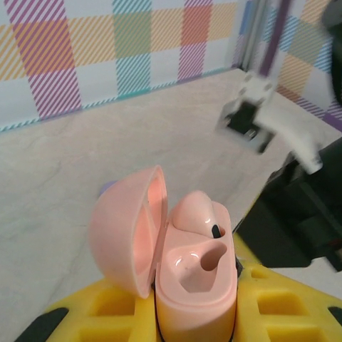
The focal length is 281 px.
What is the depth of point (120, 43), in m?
0.575
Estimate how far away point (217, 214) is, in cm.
8.9
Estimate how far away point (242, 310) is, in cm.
6.4
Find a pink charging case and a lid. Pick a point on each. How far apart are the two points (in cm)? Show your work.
Pink charging case: at (192, 285), depth ≈ 7.0 cm
Lid: at (124, 228), depth ≈ 6.1 cm
Difference in the image plane ≈ 2.2 cm
Depth difference = 7.0 - 6.1 = 0.9 cm
Total distance = √(difference in the image plane² + depth difference²) = √(2.2² + 0.9²) = 2.4 cm
